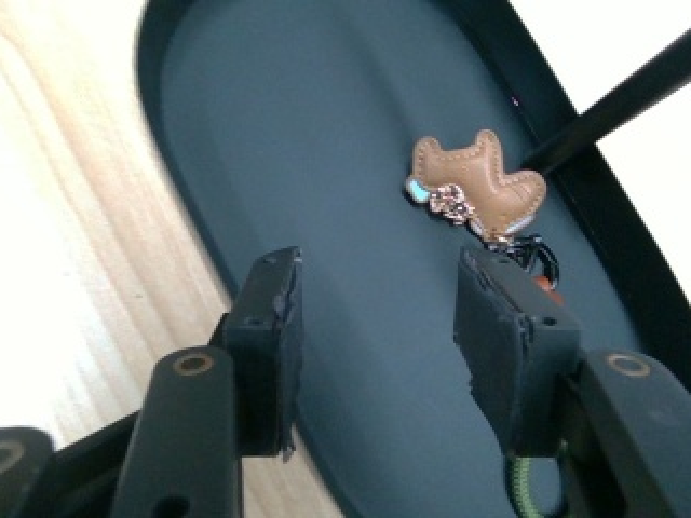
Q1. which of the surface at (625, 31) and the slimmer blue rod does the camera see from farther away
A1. not in frame

Q2. At which pixel can you see a small tan leather keychain charm, and how far away, in mm?
A2. (478, 184), 196 millimetres

Q3. From this vantage point, how far off is the surface at (355, 80), in mm?
A3. 213 millimetres

Q4. what depth is the thin black rod at
Use mm.
A4. 132 millimetres

